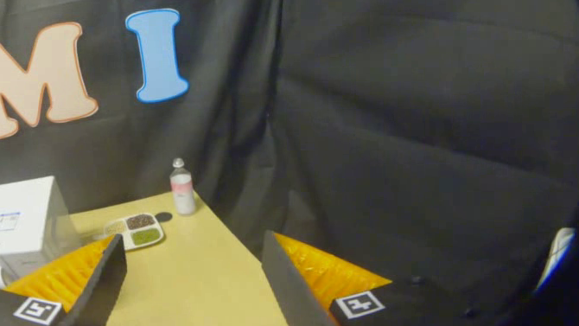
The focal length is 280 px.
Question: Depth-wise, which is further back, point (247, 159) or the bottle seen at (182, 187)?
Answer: Point (247, 159)

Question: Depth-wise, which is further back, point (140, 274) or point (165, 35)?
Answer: Point (165, 35)

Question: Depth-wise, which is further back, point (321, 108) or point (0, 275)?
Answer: Point (321, 108)

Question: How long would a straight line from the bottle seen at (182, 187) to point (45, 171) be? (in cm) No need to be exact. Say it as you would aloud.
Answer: Forty-three centimetres

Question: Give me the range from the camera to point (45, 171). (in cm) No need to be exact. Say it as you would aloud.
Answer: Fifty-seven centimetres

